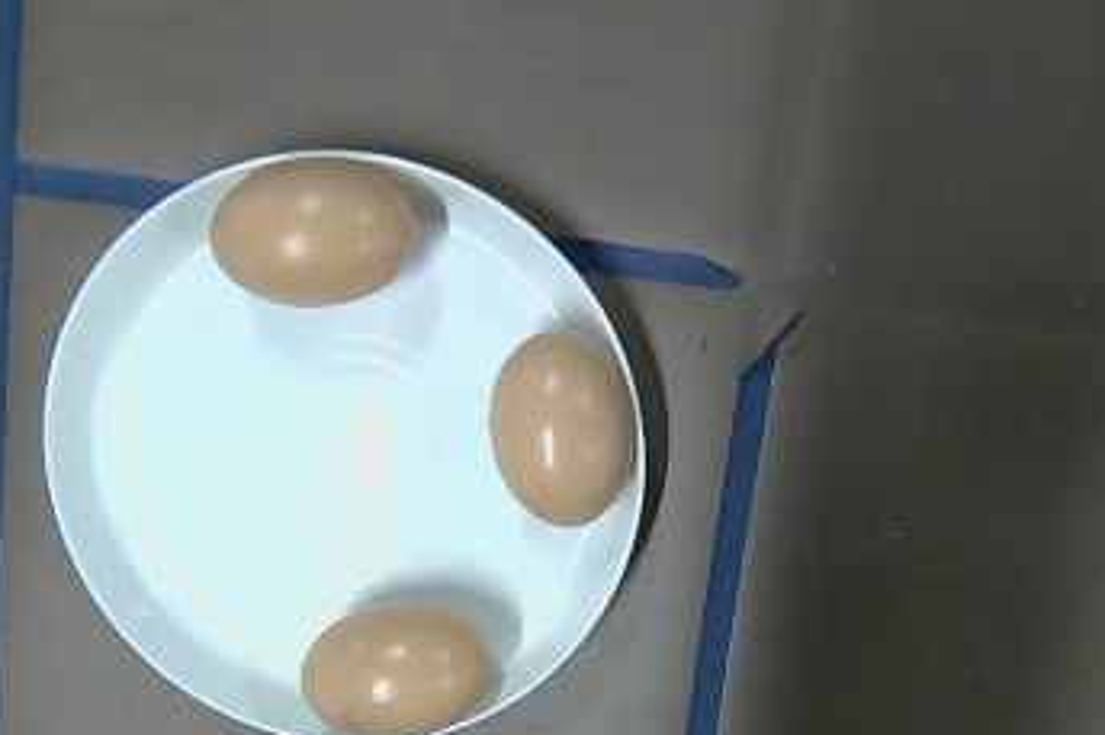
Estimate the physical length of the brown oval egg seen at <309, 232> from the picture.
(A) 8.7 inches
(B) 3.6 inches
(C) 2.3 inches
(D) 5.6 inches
C

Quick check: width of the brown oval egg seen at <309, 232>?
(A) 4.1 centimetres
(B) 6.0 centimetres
A

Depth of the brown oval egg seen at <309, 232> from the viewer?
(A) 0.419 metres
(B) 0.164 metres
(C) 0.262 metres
A

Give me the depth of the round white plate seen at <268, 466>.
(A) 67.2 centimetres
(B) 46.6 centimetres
B

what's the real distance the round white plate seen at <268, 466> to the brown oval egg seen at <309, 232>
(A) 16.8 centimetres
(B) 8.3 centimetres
B

